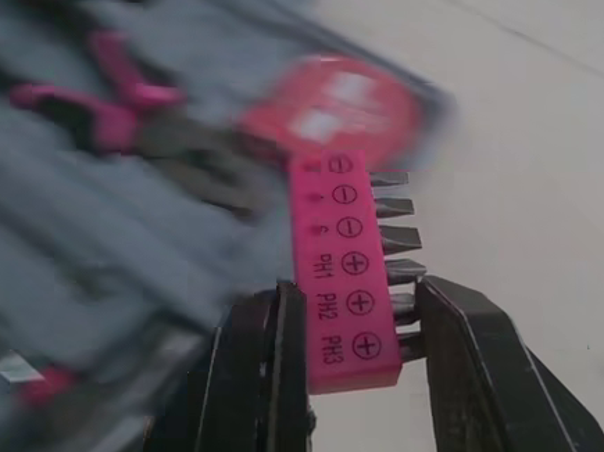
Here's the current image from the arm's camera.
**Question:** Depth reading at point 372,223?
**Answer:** It's about 11.0 cm away.

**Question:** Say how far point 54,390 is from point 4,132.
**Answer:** It comes to 10.1 cm.

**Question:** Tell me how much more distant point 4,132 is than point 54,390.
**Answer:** Estimated 4.5 cm.

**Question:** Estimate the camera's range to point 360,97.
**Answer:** Point 360,97 sits about 22.6 cm away.

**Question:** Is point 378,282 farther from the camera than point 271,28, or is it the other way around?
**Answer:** Point 271,28 sits farther back.

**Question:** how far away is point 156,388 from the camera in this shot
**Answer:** About 16.0 cm.

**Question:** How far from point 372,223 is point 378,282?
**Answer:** Best guess: 1.4 cm.

